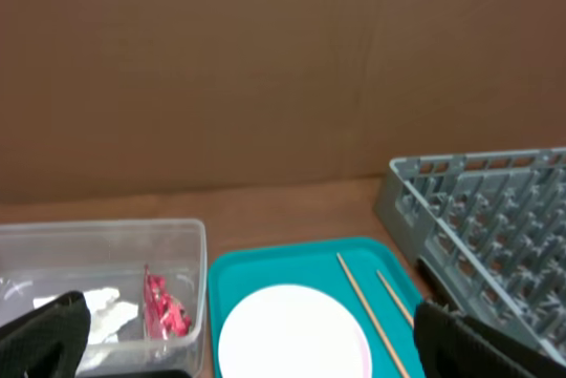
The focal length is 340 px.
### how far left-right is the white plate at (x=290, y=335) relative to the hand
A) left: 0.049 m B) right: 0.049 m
B)

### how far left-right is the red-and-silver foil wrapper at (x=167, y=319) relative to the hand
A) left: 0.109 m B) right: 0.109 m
A)

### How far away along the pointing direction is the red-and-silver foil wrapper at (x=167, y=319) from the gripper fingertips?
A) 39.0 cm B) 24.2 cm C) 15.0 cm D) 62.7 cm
B)

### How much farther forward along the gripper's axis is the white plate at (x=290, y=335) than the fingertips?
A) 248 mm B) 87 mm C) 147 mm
A)

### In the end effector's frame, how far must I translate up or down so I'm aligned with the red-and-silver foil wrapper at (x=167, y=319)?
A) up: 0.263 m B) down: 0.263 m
B)

